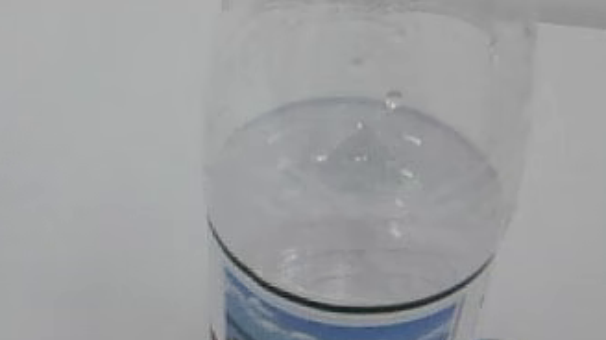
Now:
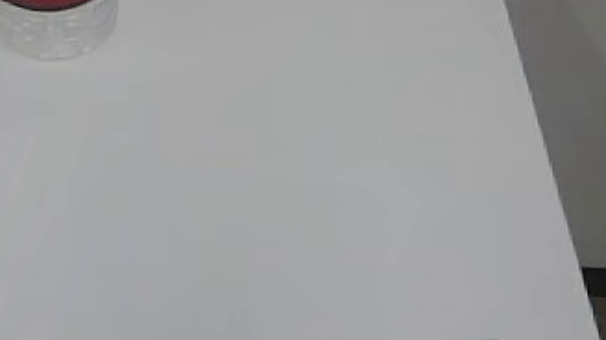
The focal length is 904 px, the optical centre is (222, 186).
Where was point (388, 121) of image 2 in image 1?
out of view
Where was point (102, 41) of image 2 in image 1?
out of view
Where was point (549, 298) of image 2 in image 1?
out of view
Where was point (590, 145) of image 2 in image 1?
out of view
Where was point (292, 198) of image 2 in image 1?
out of view
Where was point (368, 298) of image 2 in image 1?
out of view
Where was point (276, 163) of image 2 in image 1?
out of view
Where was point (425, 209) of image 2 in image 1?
out of view
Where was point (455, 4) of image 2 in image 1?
out of view
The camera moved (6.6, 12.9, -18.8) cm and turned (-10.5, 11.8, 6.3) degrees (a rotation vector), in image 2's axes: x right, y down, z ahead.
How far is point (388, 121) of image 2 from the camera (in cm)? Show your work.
Match in image 1: out of view, so can't triangulate
Depth ≈ 45.9 cm
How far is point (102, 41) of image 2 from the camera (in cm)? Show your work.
Match in image 1: out of view, so can't triangulate
Depth ≈ 47.7 cm
